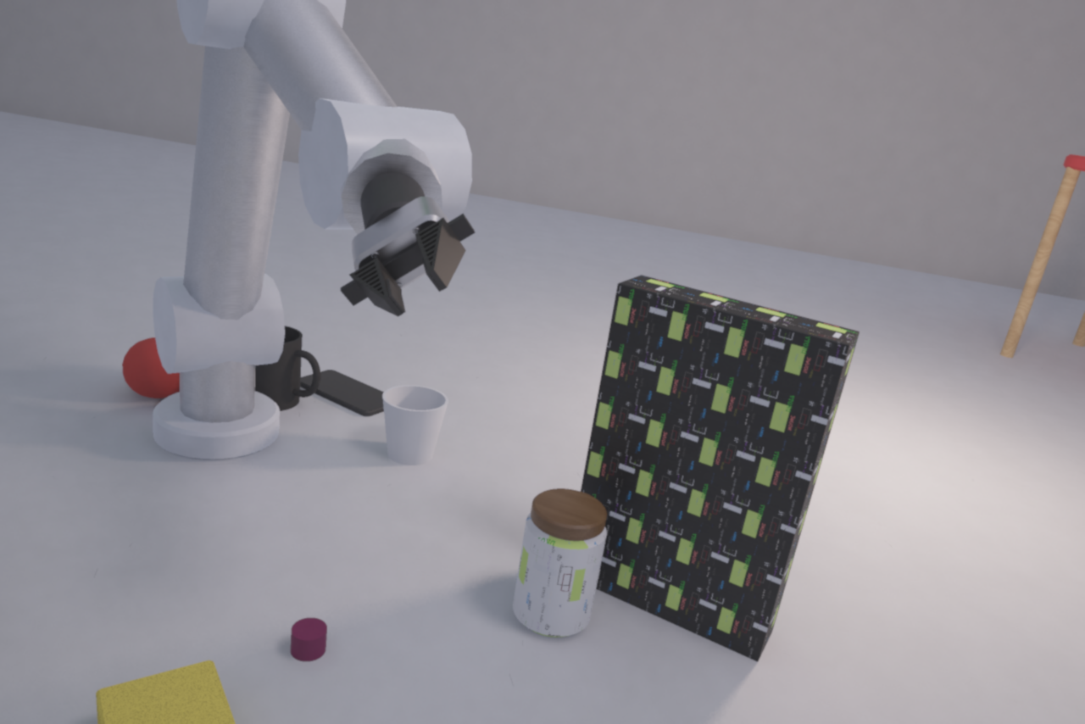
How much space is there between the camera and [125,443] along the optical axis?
2.978 feet

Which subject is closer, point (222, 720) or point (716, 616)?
point (222, 720)

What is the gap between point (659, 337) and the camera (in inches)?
26.83

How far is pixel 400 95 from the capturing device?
2.959 m

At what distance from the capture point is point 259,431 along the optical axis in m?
0.921

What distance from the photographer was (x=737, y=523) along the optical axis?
0.686 meters

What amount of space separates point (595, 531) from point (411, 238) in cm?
28.7

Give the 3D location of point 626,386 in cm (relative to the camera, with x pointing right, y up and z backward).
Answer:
(7.5, -2.1, -70.7)

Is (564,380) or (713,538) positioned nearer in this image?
(713,538)

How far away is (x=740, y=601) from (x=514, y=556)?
22.9 cm

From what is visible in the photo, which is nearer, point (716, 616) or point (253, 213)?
point (716, 616)

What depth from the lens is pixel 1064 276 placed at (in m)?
2.721

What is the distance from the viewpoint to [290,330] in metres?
1.072

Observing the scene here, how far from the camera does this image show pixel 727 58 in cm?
271.0

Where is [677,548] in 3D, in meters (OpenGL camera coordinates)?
(0.122, -0.169, -0.720)

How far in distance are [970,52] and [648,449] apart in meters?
2.502

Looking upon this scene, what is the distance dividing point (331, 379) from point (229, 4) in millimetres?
587
